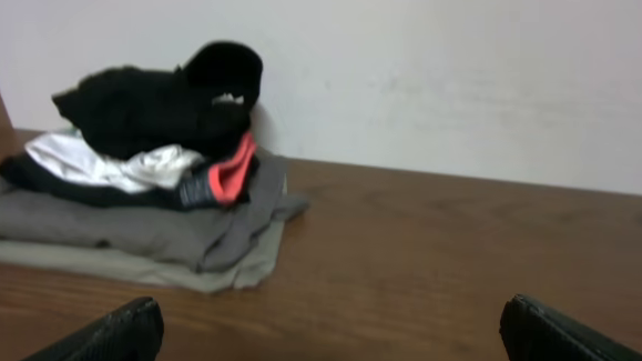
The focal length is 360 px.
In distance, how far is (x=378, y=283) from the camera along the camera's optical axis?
39.6 centimetres

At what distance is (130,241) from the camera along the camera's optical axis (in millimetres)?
348

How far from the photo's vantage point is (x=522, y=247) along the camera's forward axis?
47.4 cm

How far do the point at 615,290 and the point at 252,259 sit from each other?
437 millimetres

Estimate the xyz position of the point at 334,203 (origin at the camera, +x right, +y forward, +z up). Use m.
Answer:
(0.020, 0.523, -0.034)

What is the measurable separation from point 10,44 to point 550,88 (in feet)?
2.724

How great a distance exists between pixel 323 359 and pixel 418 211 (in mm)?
278

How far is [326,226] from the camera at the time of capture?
1.566ft

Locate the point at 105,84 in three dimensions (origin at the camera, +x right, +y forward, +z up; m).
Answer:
(-0.250, 0.427, 0.111)

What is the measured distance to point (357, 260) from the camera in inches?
16.75

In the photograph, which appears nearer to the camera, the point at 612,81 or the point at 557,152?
the point at 612,81

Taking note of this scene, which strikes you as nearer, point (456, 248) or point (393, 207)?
point (456, 248)

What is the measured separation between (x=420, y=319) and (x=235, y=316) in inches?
7.24

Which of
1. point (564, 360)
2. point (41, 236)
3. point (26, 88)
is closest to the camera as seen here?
point (564, 360)

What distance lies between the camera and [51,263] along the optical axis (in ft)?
1.198

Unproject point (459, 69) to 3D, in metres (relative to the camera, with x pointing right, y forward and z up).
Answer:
(0.214, 0.547, 0.171)

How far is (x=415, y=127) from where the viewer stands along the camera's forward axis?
601 mm

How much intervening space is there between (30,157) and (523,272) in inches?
22.65

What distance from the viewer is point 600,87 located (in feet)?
1.777

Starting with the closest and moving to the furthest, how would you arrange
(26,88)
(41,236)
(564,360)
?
(564,360) < (41,236) < (26,88)

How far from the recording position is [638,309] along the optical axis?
1.295ft

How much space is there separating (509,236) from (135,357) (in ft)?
1.688

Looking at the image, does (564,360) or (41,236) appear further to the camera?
(41,236)
